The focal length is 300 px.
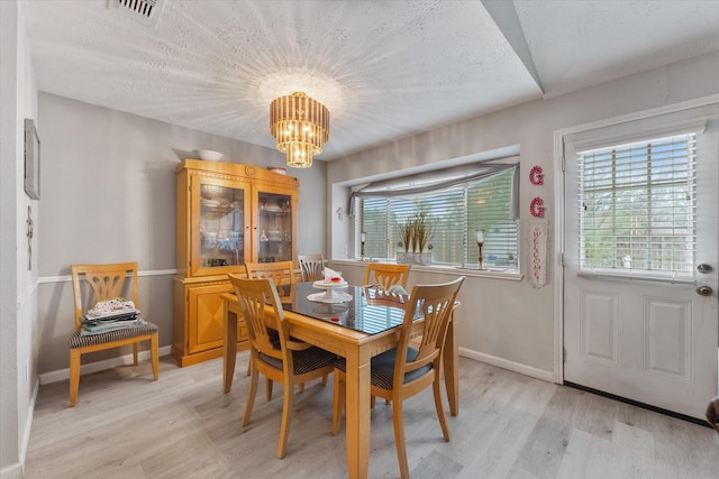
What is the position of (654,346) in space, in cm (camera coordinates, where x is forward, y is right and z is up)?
(207, 202, -73)

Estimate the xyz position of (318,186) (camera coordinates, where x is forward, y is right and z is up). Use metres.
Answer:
(4.48, -0.61, 0.78)

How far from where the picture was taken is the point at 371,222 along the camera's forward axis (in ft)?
14.7

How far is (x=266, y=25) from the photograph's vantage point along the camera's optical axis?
1.67m

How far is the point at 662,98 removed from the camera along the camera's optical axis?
2.03 meters

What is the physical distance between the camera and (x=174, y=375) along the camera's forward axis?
261cm

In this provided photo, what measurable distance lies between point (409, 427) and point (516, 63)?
249 centimetres

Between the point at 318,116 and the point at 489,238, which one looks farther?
the point at 489,238

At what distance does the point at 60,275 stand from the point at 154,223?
2.67 feet

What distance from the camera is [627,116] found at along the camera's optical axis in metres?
2.14

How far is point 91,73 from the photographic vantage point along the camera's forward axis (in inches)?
86.0

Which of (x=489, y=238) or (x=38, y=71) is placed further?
(x=489, y=238)

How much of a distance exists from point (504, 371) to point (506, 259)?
3.50ft

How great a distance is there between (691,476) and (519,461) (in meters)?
0.81

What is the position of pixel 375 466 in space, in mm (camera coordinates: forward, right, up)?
(1574, 85, -1181)

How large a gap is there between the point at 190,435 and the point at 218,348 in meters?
1.25

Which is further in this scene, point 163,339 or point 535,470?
point 163,339

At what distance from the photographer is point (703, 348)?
191cm

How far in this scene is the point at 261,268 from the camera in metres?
2.73

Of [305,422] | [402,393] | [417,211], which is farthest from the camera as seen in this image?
[417,211]

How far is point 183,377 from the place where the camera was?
257 centimetres

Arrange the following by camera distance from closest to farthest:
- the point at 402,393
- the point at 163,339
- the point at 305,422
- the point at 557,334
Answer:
1. the point at 402,393
2. the point at 305,422
3. the point at 557,334
4. the point at 163,339

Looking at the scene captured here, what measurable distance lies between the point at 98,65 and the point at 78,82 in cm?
42
